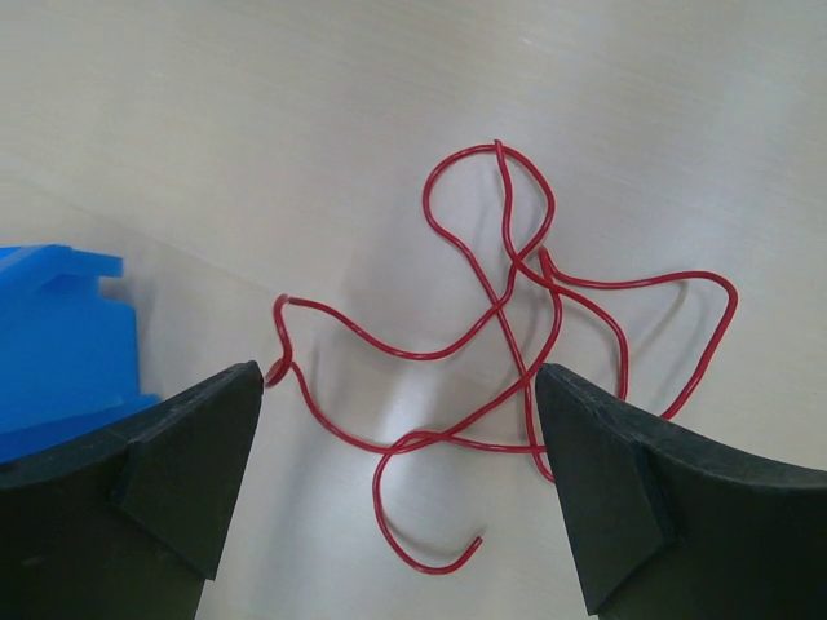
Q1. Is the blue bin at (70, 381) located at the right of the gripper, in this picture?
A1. No.

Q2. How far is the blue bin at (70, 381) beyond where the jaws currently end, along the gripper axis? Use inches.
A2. 0.6

